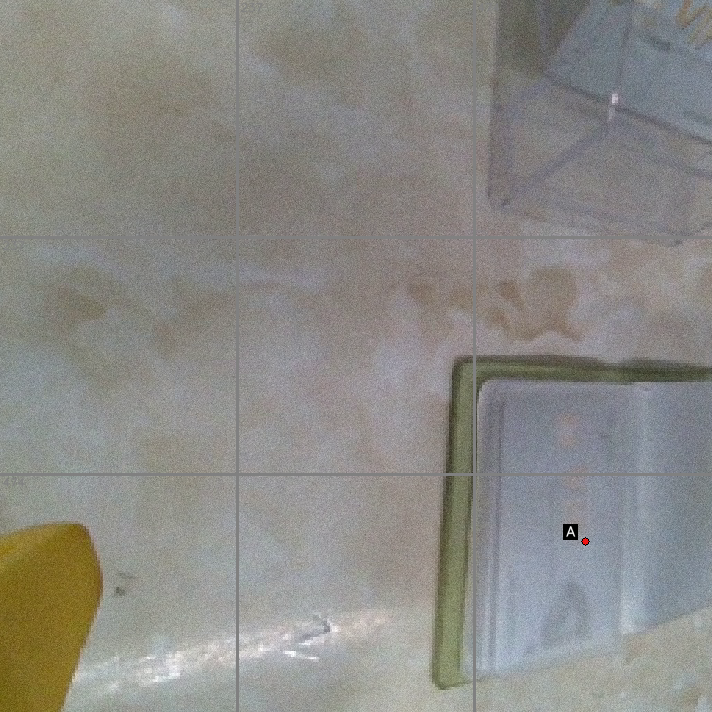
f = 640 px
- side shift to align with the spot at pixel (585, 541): 6.0 cm to the right
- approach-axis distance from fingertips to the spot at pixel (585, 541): 10.1 cm
